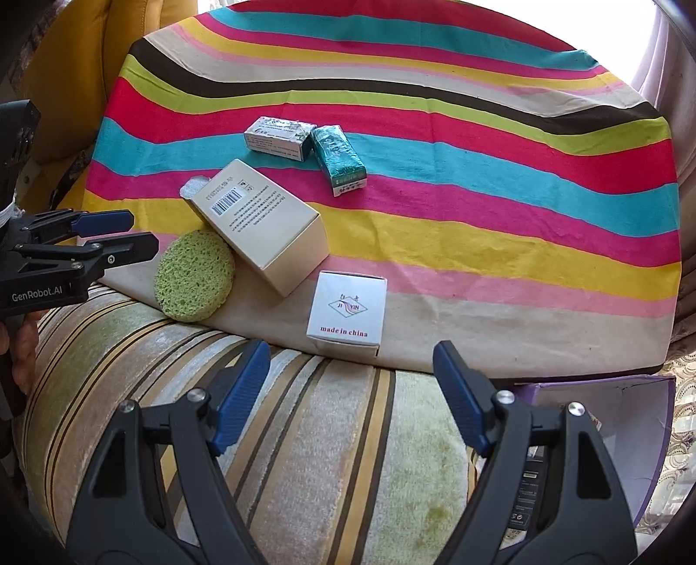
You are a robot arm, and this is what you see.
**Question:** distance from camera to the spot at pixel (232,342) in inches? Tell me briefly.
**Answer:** I'd estimate 6.5 inches.

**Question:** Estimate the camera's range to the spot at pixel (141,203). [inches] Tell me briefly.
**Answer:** I'd estimate 9.6 inches.

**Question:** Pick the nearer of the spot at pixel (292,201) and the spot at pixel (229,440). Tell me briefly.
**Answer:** The nearer one is the spot at pixel (229,440).

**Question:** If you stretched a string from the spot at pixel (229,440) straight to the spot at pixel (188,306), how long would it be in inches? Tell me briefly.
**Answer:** Roughly 5.5 inches in a straight line.

